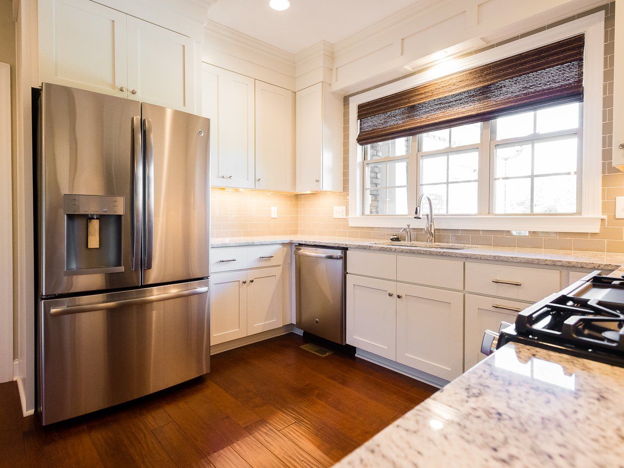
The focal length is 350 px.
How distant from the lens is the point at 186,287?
225 cm

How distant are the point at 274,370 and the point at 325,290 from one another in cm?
76

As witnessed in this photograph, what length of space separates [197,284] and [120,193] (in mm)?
737

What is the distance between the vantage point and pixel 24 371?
2.13 metres

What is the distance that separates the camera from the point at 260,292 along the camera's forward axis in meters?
3.06

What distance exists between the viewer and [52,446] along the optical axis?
5.54ft

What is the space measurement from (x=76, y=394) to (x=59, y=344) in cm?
30

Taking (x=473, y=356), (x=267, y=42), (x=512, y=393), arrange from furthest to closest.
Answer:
(x=267, y=42), (x=473, y=356), (x=512, y=393)

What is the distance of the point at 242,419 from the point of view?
1944 millimetres

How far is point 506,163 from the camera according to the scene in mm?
2602

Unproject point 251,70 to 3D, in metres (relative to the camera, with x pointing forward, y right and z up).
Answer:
(3.29, -0.57, 1.54)

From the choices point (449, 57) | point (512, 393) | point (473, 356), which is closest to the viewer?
point (512, 393)

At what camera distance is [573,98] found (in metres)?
2.20

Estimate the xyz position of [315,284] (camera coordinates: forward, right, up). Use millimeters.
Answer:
(3042, 26, -438)

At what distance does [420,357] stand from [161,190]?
197 centimetres

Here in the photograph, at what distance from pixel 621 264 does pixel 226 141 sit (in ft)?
9.18

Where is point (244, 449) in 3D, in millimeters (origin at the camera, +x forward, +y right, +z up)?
(1698, -330, -1050)

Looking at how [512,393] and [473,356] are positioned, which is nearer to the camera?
[512,393]

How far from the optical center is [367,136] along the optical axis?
11.2 ft

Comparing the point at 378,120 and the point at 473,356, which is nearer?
the point at 473,356

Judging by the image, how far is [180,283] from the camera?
2.23 metres

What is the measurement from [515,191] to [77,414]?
3.08 m

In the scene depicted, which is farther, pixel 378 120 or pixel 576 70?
pixel 378 120
